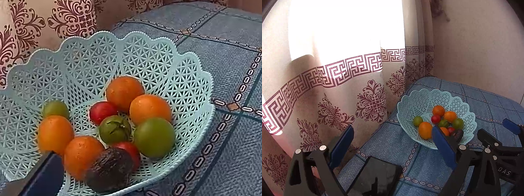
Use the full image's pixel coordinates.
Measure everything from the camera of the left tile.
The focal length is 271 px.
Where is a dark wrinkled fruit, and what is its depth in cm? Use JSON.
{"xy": [111, 170], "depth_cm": 16.9}
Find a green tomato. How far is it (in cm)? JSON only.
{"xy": [154, 136], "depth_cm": 20.7}
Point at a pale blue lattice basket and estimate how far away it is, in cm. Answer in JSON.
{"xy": [86, 66], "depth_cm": 31.0}
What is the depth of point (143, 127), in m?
0.210
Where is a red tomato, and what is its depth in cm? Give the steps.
Position in the image: (103, 112)
Endpoints: (89, 118), (113, 104)
Size in the image = sqrt((113 - 89)**2 + (118 - 104)**2) = 28 px
True size ~ 2.7 cm
Depth = focal length * true size / size in the image = 271 * 2.7 / 28 = 26.1 cm
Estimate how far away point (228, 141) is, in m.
0.240
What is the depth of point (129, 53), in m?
0.313
